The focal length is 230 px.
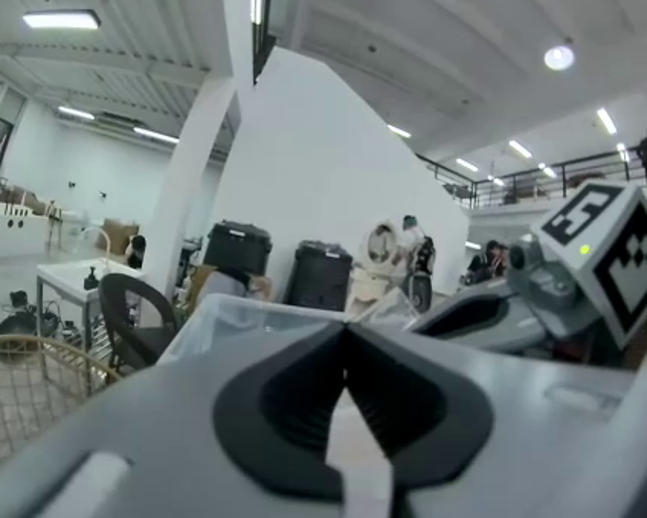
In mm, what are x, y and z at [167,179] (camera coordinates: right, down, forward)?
(-1274, -580, 1589)

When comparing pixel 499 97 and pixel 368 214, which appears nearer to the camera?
pixel 368 214

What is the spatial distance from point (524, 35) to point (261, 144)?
5.944 m

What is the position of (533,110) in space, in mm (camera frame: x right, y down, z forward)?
(5576, -3609, 3794)

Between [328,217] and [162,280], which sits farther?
[328,217]

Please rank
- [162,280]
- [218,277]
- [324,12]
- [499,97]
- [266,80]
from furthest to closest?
1. [499,97]
2. [324,12]
3. [266,80]
4. [162,280]
5. [218,277]

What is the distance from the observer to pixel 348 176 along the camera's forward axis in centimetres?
289.6

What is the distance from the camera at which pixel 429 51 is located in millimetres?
3745

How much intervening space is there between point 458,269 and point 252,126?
3.952 meters

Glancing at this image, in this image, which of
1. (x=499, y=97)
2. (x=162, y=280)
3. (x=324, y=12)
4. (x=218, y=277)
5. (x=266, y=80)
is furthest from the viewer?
(x=499, y=97)

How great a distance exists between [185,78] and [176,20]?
720 mm

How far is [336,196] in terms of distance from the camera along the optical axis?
288.8 cm

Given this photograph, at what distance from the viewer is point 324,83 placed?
2.609 m

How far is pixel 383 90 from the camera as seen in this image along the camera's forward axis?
557.7 centimetres

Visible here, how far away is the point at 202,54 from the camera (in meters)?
1.567

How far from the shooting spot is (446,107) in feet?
17.927

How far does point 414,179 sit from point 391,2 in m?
4.040

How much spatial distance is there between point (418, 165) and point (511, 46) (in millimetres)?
4129

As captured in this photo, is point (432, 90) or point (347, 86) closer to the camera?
point (347, 86)

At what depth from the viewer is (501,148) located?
5932 millimetres

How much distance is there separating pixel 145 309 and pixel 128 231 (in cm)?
339.4

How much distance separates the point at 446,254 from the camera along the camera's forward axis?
356.8 cm

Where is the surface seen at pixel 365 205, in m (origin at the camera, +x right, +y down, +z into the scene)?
(0.573, -0.721, 3.027)
